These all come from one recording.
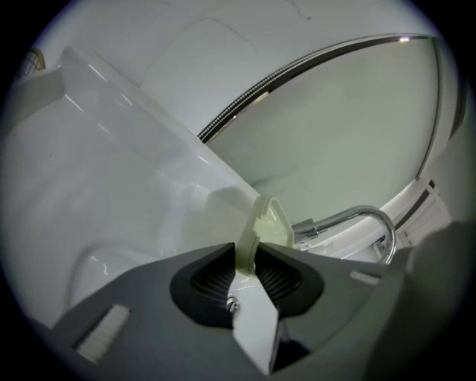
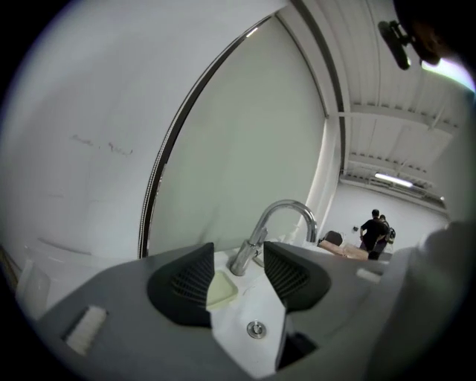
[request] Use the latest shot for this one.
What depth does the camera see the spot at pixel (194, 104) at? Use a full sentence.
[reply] The distance from the camera to the spot at pixel (194, 104) comes out to 28.0 centimetres.
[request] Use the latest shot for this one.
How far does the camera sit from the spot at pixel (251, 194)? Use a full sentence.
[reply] Along the camera's viewing axis, the spot at pixel (251, 194) is 54.4 centimetres out.
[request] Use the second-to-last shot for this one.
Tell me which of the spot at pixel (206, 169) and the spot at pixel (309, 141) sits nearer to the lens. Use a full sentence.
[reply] Between the spot at pixel (206, 169) and the spot at pixel (309, 141), the one that comes first in depth is the spot at pixel (206, 169).
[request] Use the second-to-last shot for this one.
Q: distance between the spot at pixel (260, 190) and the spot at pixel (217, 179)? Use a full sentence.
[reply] The segment joining the spot at pixel (260, 190) and the spot at pixel (217, 179) has a length of 26.8 centimetres.
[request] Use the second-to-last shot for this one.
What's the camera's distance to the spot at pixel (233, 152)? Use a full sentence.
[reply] The spot at pixel (233, 152) sits 29.4 centimetres from the camera.
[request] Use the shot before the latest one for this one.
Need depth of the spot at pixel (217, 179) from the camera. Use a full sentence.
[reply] Looking through the camera, the spot at pixel (217, 179) is about 14.7 centimetres away.
